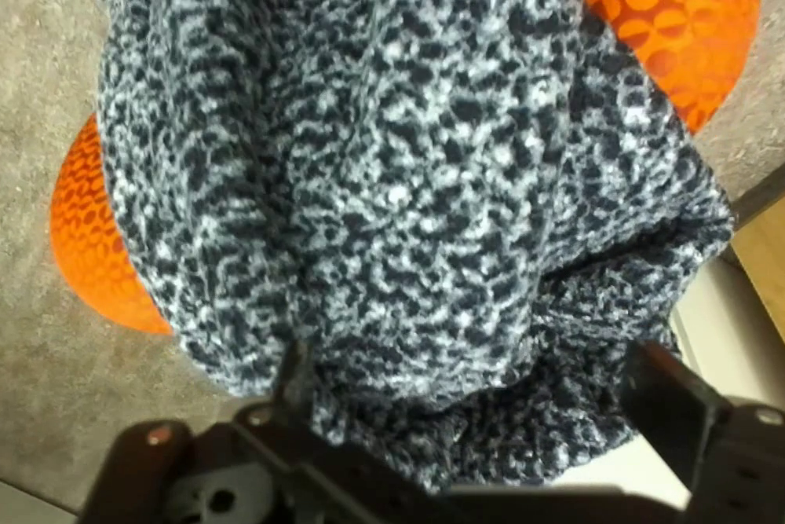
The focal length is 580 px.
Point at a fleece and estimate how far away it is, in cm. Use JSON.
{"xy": [398, 197], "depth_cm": 23.9}
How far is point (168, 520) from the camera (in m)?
0.09
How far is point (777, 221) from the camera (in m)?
1.08
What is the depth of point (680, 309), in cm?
103.0
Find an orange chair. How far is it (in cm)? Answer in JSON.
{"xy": [100, 251], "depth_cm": 39.8}
